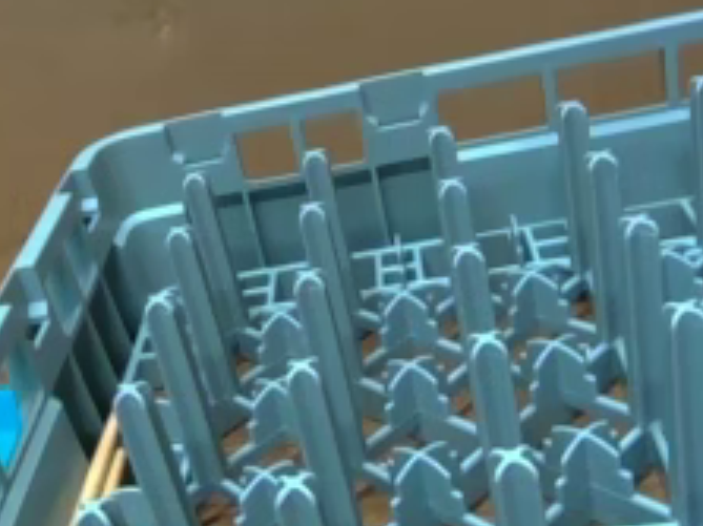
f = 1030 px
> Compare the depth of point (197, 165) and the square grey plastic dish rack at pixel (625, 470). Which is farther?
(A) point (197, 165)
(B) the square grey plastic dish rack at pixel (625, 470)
(A) point (197, 165)
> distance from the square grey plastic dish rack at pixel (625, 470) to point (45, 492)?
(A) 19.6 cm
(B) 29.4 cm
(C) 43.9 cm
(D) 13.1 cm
(A) 19.6 cm
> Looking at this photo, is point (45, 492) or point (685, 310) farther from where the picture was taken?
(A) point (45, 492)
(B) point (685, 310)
(A) point (45, 492)
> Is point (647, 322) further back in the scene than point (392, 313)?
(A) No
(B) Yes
(A) No
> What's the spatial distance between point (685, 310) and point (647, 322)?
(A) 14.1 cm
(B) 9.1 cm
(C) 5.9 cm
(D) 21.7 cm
(B) 9.1 cm
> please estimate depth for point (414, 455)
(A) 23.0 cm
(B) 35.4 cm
(B) 35.4 cm
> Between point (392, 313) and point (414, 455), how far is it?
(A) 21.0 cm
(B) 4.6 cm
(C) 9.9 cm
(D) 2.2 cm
(C) 9.9 cm
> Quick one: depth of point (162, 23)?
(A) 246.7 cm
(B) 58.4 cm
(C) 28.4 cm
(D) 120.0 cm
(B) 58.4 cm
